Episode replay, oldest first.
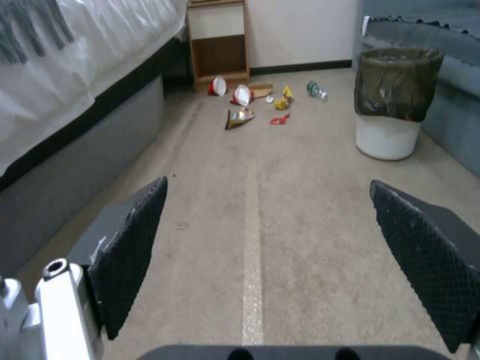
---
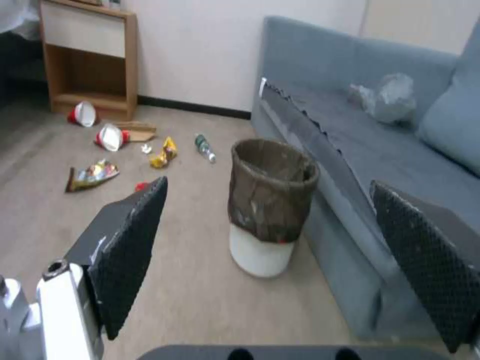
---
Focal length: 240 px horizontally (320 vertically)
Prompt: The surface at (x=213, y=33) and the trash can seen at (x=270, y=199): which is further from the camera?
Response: the surface at (x=213, y=33)

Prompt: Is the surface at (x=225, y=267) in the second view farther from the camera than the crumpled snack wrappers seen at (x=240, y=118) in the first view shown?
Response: no

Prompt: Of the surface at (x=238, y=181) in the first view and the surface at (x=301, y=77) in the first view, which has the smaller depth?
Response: the surface at (x=238, y=181) in the first view

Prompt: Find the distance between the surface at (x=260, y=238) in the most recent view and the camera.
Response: 62.9 cm

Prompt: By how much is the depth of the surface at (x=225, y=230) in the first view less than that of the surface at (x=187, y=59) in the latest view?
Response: 95.4 cm

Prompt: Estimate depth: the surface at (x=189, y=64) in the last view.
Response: 164.0 cm

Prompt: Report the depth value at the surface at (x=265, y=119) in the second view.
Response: 143.7 cm

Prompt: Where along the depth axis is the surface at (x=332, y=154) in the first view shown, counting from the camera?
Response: 93.2 cm

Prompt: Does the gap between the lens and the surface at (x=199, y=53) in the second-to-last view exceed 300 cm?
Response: no

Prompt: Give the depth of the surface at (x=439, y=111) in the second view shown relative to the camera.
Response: 98.4 cm

